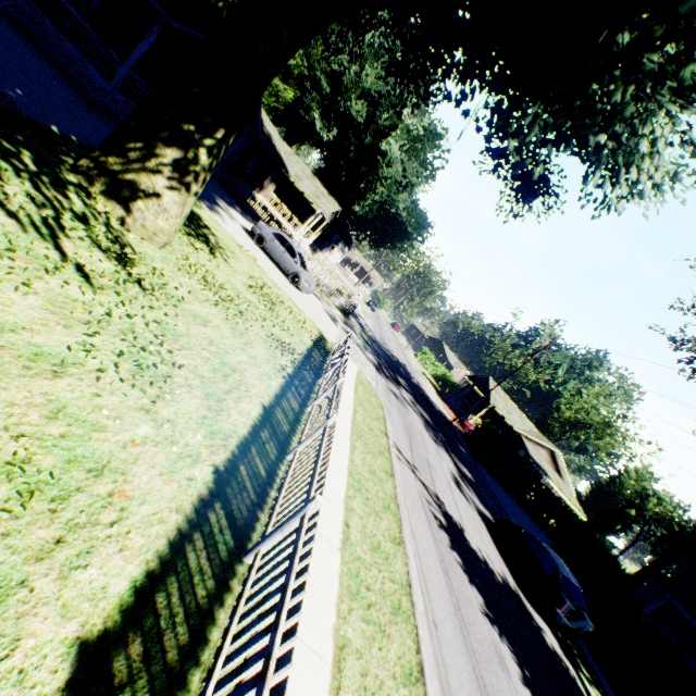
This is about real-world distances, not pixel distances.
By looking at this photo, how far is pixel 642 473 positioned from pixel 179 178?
85702 mm

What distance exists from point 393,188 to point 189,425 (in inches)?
1595

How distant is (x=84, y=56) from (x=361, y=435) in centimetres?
1761

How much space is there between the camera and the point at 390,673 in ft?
15.9

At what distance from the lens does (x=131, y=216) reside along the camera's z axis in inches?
332

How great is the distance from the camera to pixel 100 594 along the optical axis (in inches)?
119

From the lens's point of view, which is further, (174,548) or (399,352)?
(399,352)

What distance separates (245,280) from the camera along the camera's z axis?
1336 centimetres

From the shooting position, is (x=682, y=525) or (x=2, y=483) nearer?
(x=2, y=483)

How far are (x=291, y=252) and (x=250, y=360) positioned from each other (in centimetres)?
1265

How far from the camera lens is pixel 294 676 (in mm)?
3738

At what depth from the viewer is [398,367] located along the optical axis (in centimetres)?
3325

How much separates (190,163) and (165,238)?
6.49 feet

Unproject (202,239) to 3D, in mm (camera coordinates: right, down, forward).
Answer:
(-5313, -3960, 12734)

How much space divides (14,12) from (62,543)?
22.7 metres

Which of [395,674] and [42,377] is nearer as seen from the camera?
[42,377]

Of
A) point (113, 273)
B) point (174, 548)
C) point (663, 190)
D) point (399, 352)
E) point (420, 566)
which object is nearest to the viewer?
point (174, 548)

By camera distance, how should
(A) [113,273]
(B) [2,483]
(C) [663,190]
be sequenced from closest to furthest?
1. (B) [2,483]
2. (A) [113,273]
3. (C) [663,190]

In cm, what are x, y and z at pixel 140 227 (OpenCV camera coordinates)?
(-510, -296, 857)

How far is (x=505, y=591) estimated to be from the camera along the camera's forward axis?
1146 centimetres

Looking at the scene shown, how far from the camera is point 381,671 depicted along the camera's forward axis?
4730 mm

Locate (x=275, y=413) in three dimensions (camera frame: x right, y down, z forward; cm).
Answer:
(-161, 147, 776)

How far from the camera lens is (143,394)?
5.05 meters
